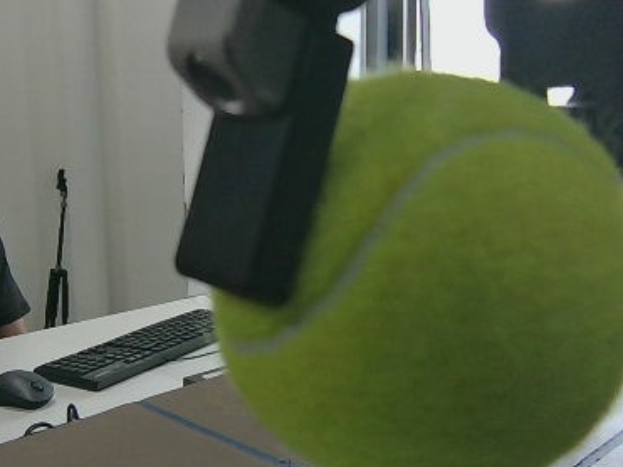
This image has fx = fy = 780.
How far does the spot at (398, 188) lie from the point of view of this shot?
15.2 cm

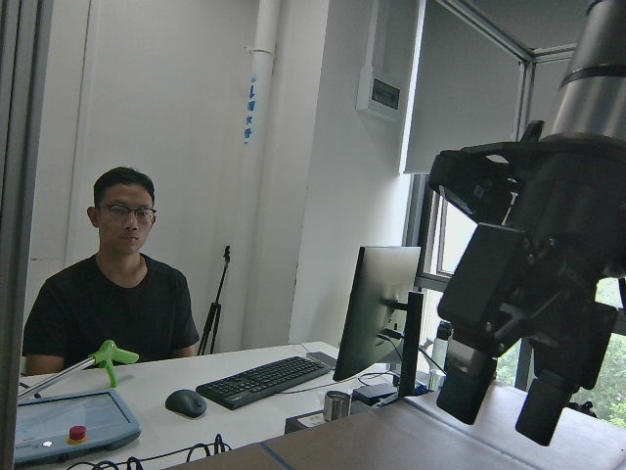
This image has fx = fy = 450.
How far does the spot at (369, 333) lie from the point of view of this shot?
113.9 cm

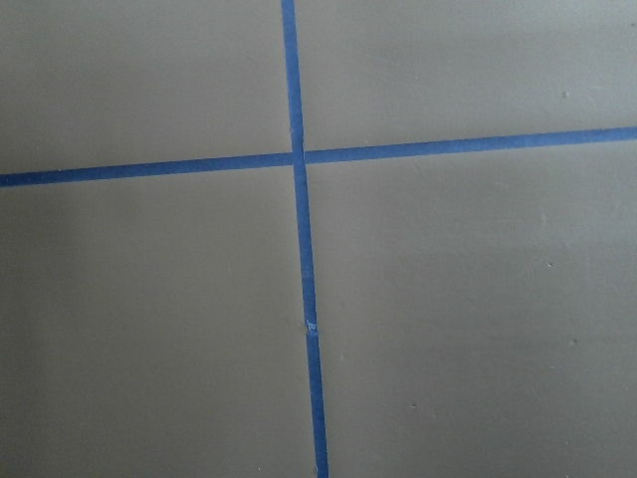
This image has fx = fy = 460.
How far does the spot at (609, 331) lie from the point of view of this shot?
36.5 cm

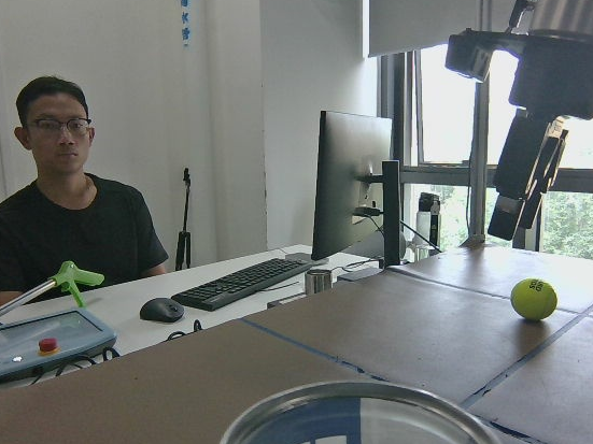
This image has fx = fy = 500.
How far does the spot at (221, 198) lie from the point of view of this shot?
271.0 cm

